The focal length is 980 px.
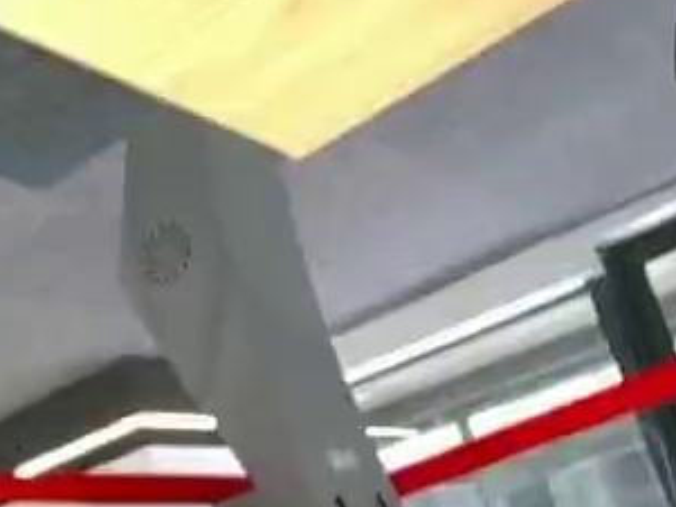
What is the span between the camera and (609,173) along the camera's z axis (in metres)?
2.977

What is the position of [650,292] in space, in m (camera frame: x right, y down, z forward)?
(1.018, 0.140, 3.372)

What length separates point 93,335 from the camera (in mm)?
2938

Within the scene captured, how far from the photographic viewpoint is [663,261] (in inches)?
132.44

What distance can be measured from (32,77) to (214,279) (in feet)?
2.264

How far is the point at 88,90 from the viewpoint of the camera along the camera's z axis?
1.809 metres

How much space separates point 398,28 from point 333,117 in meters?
0.084

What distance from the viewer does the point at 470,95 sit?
232.2cm

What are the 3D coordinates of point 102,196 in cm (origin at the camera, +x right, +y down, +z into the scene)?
(-53.8, -12.9, 217.8)

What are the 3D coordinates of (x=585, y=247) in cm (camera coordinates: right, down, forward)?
(78.1, -0.9, 327.5)

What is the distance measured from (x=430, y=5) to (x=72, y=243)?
1.931 metres

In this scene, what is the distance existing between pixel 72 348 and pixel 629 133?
1.726m

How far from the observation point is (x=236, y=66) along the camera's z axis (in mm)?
540

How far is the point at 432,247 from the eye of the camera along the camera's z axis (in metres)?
3.125

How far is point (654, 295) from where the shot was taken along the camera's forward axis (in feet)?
11.235

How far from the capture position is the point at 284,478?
1172 millimetres

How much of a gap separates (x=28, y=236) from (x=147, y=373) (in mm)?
1096

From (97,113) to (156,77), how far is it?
1.424 m
